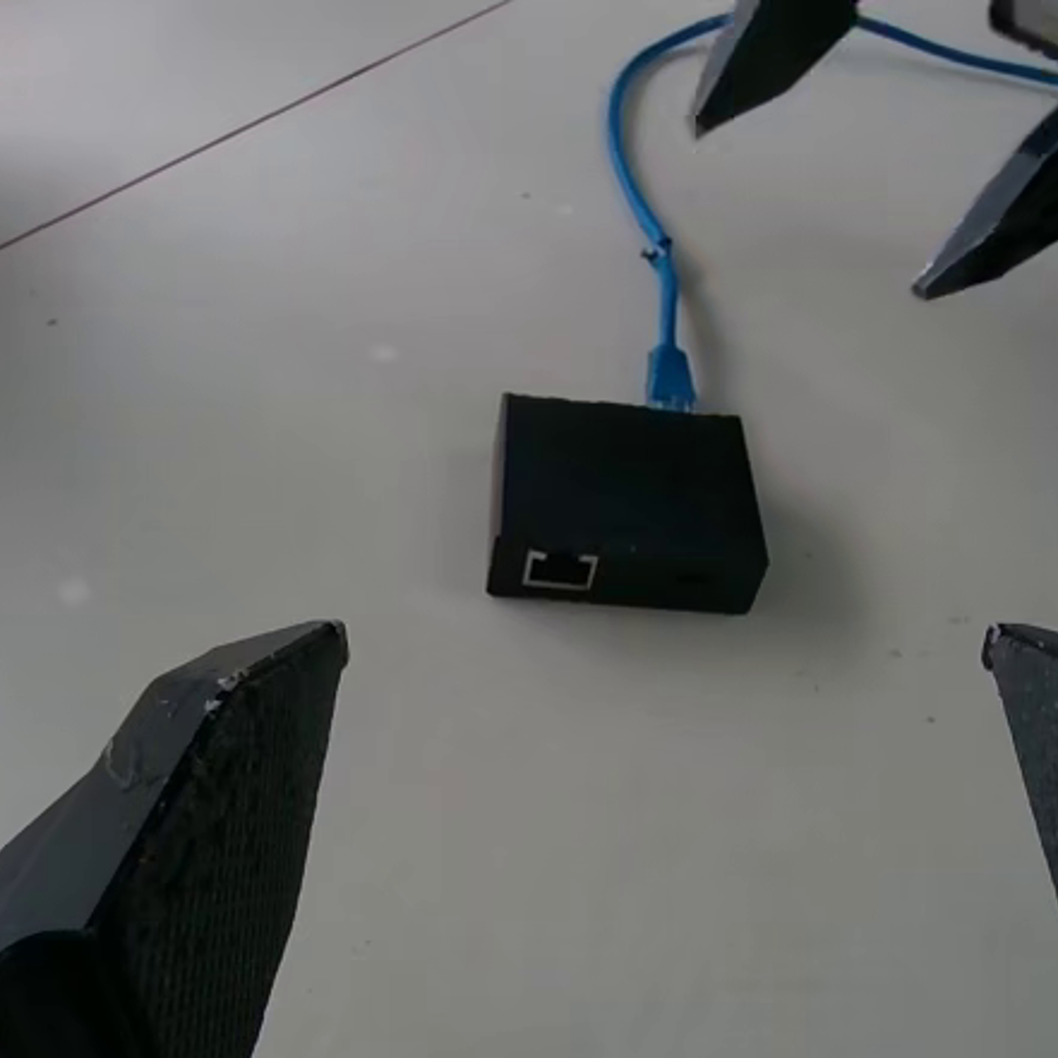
The width of the small black box is 5.9 centimetres.
